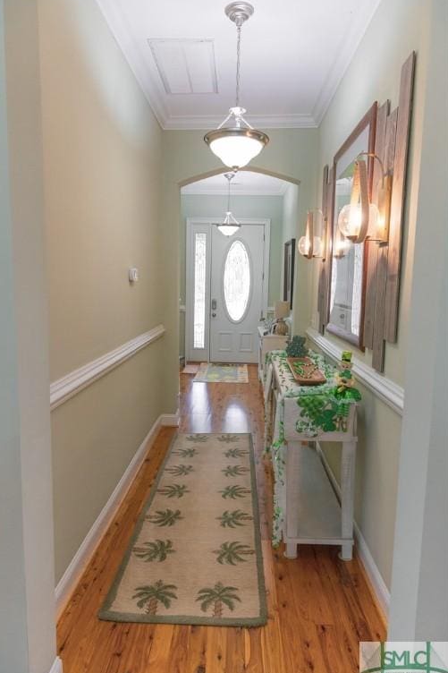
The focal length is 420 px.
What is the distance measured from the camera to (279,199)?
22.3 feet

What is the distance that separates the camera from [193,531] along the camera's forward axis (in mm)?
2365

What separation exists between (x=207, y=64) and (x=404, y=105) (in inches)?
64.3

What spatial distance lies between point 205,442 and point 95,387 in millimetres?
1769

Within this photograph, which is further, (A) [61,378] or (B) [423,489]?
(A) [61,378]

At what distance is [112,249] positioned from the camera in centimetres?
244

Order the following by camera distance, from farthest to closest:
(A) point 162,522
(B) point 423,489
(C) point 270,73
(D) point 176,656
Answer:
(C) point 270,73 > (A) point 162,522 > (D) point 176,656 > (B) point 423,489

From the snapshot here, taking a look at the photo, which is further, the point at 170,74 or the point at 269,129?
the point at 269,129

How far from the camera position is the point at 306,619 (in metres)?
1.77

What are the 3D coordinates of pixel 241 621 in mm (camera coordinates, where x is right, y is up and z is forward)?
(73, -1167, 1733)

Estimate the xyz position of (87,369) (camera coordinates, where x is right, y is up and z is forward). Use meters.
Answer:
(-0.66, -0.16, 2.05)

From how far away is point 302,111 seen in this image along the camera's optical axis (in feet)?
11.6

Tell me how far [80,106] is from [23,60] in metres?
0.91

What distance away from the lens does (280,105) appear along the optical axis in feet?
11.2

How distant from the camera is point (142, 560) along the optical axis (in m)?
2.10

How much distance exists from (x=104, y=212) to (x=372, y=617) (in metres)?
2.30

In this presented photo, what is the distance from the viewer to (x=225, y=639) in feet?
5.42

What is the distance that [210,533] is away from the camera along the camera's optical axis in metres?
2.34

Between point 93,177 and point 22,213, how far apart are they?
3.60ft

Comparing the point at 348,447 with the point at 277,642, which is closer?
the point at 277,642

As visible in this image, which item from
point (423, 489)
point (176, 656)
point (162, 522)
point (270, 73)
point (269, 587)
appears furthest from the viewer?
point (270, 73)

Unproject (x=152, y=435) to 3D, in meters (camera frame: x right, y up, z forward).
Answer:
(-0.64, -0.88, 3.75)

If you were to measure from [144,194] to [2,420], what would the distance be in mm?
2486
